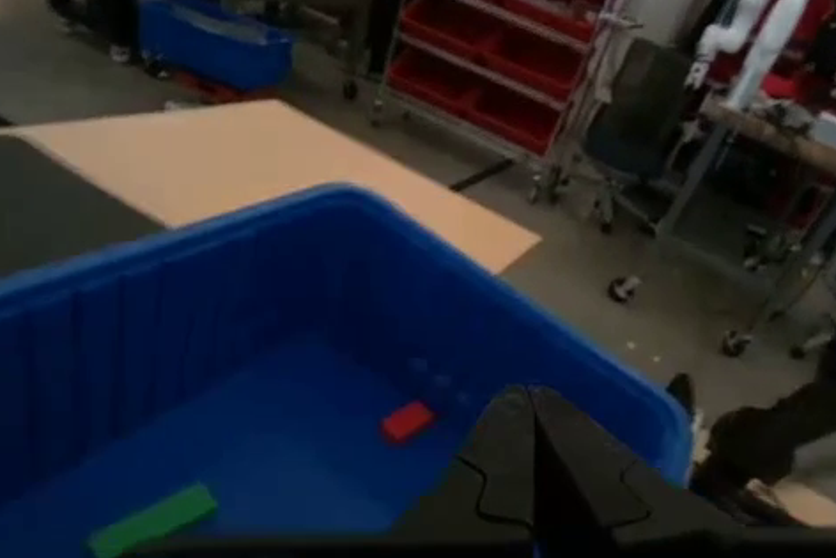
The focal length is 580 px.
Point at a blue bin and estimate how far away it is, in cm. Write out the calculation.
Position in the image: (202, 39)
Edge pixels: (140, 15), (290, 70)
Size in the image = √((290 - 140)² + (70 - 15)²) = 160 px
Real size ≈ 70.9 cm
Distance = focal length · real size / size in the image = 580 · 70.9 / 160 = 257.0 cm
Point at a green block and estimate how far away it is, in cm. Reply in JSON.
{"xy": [186, 507], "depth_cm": 47.1}
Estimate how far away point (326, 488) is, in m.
0.55
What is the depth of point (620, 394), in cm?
53.6
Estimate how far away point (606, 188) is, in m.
3.62
